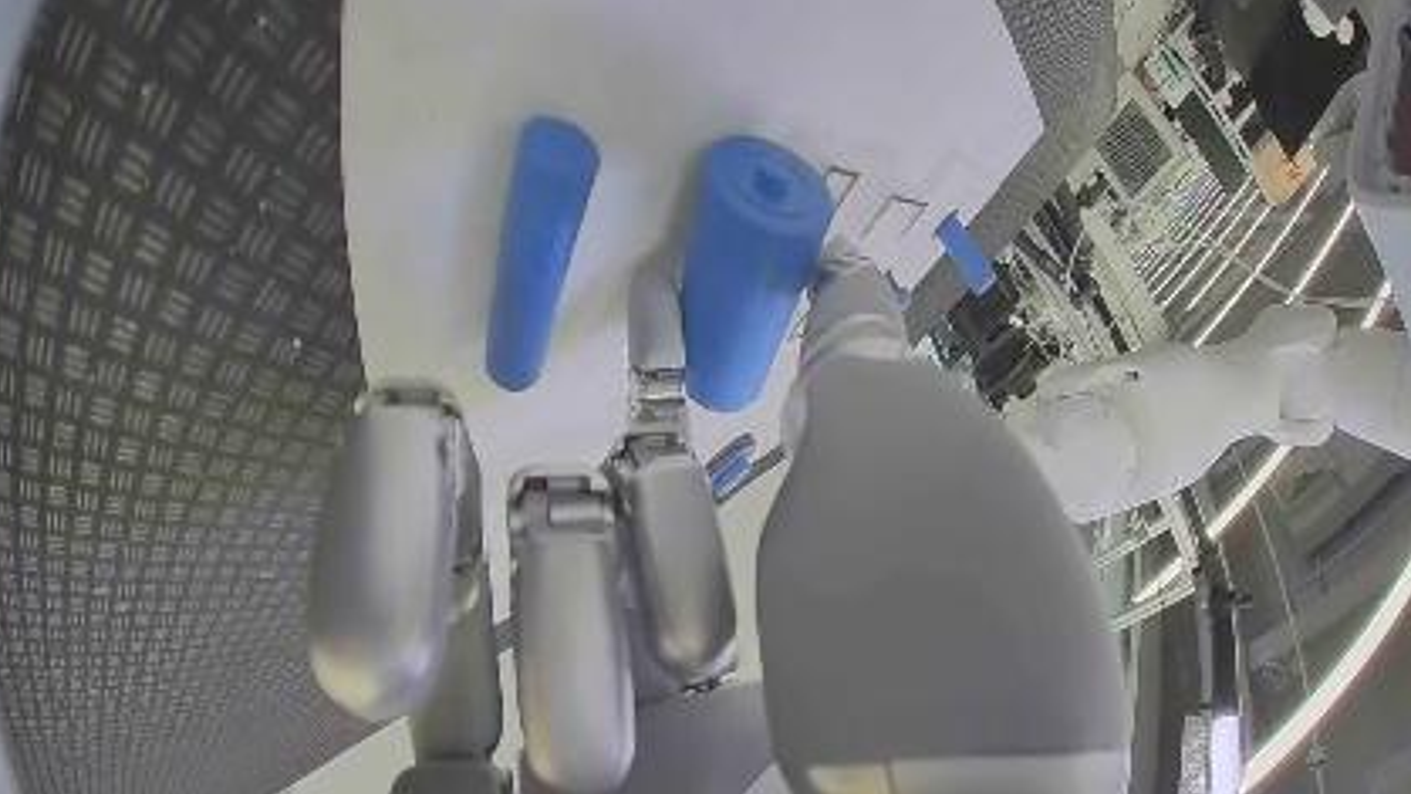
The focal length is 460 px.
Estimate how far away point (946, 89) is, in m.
0.15
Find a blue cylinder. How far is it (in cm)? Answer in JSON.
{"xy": [555, 167], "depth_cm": 6.4}
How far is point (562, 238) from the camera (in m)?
0.07
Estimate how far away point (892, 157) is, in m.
0.17
